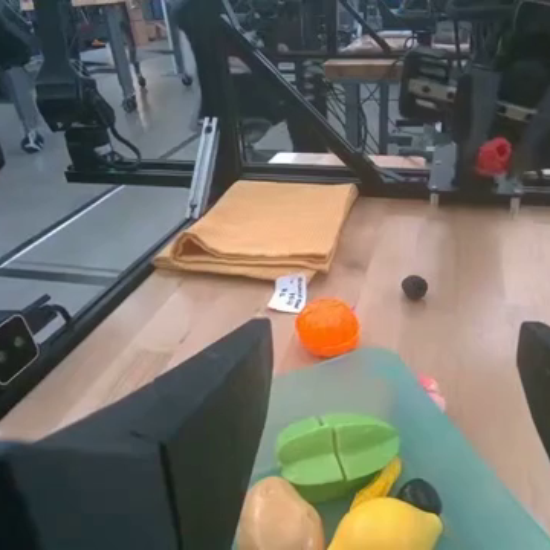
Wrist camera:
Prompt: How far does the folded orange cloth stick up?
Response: 1.2 inches

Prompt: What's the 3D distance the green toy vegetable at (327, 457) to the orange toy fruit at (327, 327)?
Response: 5.2 inches

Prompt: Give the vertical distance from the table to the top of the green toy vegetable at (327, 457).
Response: 1.7 inches

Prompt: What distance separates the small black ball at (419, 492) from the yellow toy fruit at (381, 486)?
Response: 0.9 inches

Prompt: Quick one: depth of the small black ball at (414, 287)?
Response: 18.6 inches

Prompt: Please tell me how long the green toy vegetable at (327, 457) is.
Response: 2.9 inches

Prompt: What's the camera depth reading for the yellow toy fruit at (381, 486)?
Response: 11.1 inches

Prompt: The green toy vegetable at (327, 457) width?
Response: 1.8 inches

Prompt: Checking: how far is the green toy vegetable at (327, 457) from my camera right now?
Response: 11.2 inches

